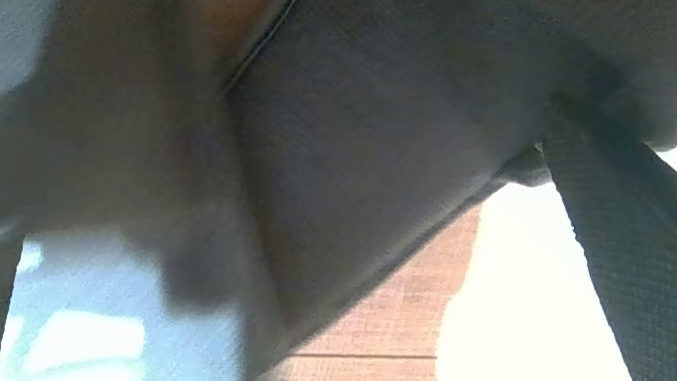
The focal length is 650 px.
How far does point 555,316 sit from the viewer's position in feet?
0.802

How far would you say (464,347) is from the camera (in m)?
0.246

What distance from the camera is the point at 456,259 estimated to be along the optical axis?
219 millimetres

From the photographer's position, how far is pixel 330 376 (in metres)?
0.243

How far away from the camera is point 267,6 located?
160 mm

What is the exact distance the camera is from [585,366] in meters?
0.265
